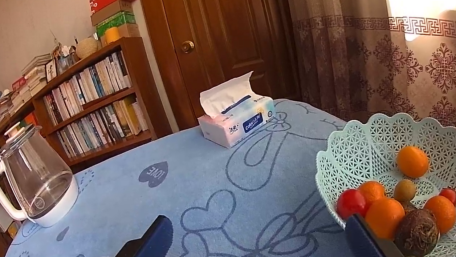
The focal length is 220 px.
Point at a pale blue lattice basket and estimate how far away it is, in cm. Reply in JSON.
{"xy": [361, 152], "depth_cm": 27.2}
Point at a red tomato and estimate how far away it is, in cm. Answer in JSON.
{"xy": [350, 201], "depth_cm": 18.3}
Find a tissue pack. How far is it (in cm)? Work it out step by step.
Pixel: (235, 111)
Edges: (218, 85), (249, 134)
Size in pixels = √((249 - 218)² + (134 - 85)²) = 58 px
Physical size ≈ 10.6 cm
Distance = focal length · physical size / size in pixels = 220 · 10.6 / 58 = 40.2 cm
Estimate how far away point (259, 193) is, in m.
0.282
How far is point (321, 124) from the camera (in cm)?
40.0
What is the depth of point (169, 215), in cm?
27.7
